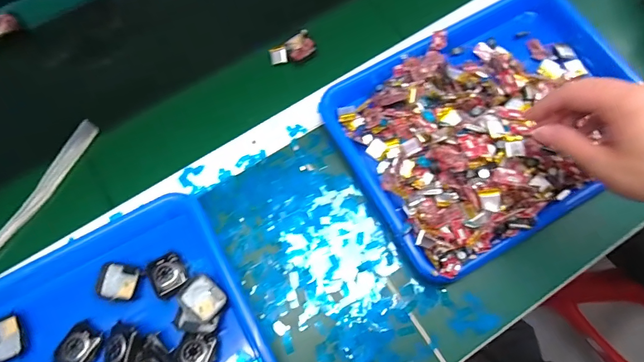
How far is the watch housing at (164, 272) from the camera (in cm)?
38.3
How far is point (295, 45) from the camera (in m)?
0.460
